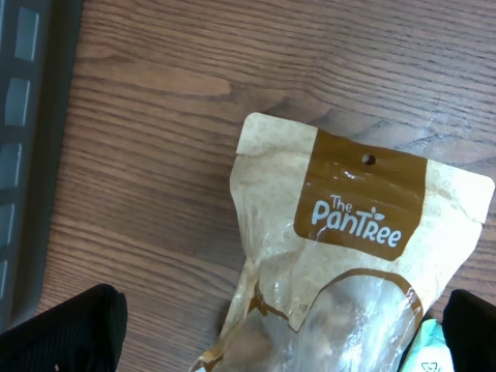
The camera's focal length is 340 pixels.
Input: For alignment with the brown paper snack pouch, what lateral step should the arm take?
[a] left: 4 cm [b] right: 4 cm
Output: b
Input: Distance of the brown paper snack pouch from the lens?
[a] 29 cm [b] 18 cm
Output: b
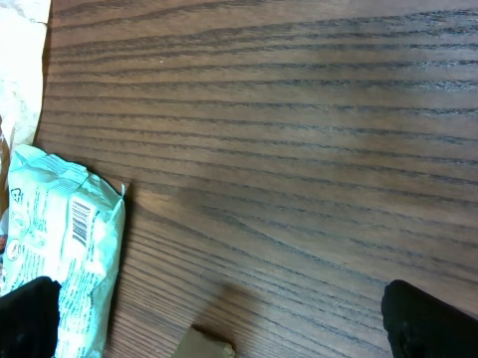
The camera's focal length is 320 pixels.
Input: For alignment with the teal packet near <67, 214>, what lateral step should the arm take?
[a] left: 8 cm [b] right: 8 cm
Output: a
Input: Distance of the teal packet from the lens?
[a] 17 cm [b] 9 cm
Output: a
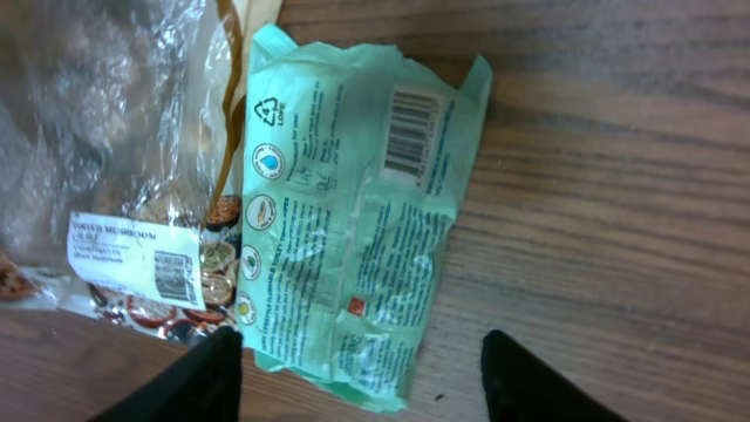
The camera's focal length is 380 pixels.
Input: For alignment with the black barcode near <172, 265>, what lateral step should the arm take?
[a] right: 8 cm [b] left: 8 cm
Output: b
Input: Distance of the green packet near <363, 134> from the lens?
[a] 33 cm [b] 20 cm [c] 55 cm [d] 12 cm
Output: d
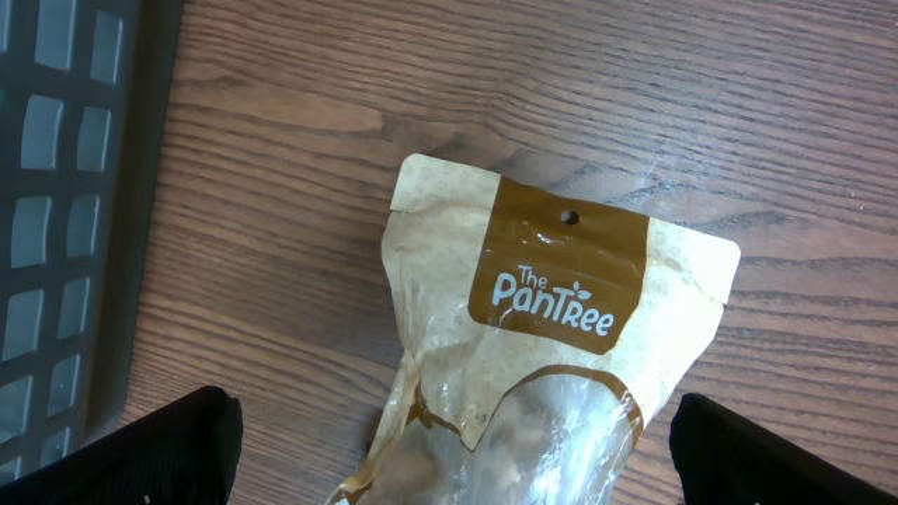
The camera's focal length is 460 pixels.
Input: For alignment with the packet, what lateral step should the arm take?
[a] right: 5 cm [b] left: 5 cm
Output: a
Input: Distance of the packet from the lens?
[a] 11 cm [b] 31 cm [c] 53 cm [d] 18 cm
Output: d
